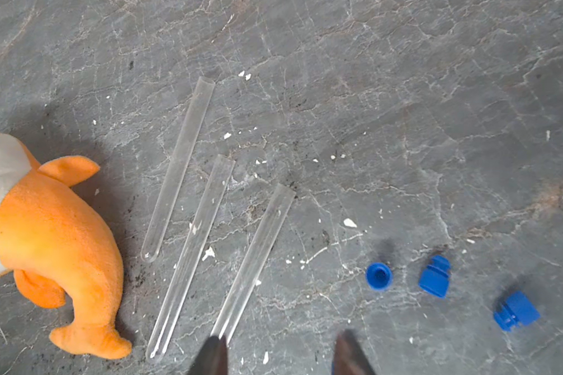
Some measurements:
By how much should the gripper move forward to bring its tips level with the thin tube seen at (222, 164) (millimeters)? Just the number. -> 197
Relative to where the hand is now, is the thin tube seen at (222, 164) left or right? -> left
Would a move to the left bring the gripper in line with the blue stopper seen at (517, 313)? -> No
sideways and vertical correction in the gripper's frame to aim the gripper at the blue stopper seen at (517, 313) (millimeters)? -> 126 right; 82 down
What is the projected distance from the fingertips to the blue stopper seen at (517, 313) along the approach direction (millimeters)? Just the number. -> 81
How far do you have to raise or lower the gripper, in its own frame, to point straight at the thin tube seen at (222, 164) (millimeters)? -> 63 down
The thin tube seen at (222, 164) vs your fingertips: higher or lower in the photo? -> Higher
